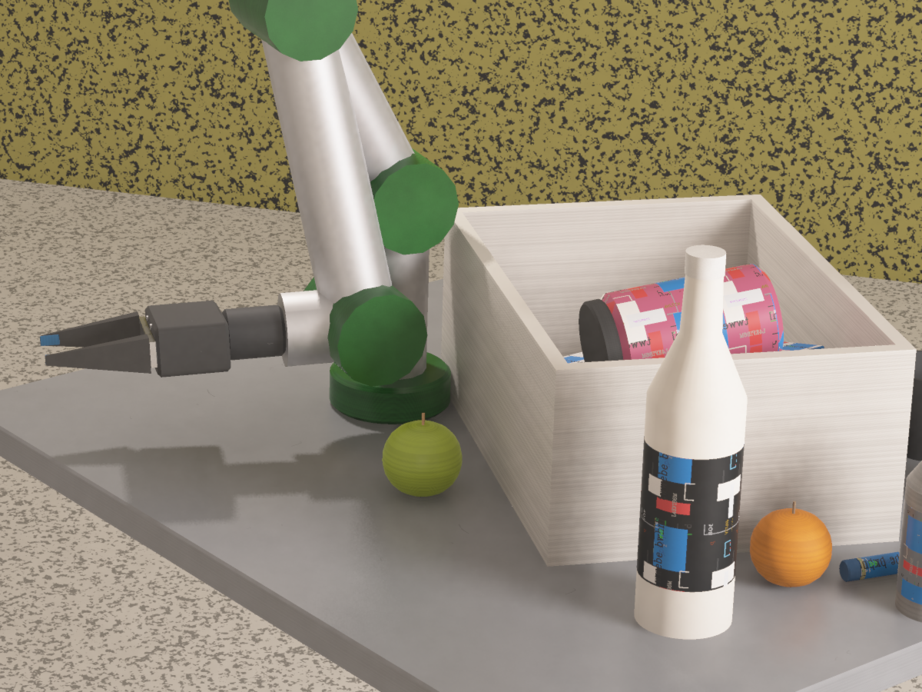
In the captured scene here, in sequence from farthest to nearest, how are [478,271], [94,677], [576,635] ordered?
[94,677] → [478,271] → [576,635]

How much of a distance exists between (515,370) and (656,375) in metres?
0.245

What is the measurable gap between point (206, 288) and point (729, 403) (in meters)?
2.820

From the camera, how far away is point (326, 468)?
2524mm

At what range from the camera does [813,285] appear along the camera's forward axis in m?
2.553

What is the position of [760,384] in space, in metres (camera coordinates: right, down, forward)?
(0.239, 0.030, 2.338)

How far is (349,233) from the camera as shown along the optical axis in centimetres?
250.4

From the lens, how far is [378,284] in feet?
8.273

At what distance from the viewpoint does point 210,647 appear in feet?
12.161

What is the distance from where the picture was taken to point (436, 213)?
2567 mm

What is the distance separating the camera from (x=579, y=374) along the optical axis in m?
2.299

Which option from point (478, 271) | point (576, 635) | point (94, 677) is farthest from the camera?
point (94, 677)

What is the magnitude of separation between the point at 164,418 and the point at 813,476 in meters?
0.602

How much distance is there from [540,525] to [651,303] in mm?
201

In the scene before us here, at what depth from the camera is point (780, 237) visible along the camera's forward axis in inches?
103.64

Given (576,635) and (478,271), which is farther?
(478,271)

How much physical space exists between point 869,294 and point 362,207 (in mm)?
2611

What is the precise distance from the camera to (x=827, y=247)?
5075 mm

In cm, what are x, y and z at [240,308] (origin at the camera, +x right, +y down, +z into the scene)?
(-19.0, -3.2, 252.8)

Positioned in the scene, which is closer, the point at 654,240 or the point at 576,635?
the point at 576,635

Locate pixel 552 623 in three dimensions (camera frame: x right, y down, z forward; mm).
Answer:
(70, 214, 2259)

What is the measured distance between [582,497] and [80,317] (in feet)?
8.382

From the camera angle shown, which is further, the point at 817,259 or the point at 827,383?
the point at 817,259
